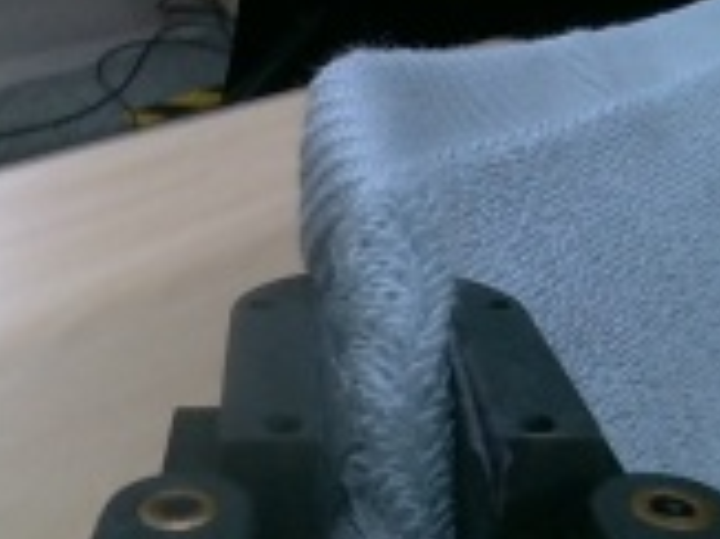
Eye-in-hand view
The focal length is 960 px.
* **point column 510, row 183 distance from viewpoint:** 15.1 centimeters
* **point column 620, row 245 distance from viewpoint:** 17.1 centimeters
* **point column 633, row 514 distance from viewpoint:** 7.0 centimeters
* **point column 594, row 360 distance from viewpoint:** 15.6 centimeters
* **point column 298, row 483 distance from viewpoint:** 7.7 centimeters
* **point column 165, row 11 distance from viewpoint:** 215.4 centimeters
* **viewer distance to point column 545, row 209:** 15.8 centimeters
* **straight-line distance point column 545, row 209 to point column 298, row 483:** 9.2 centimeters
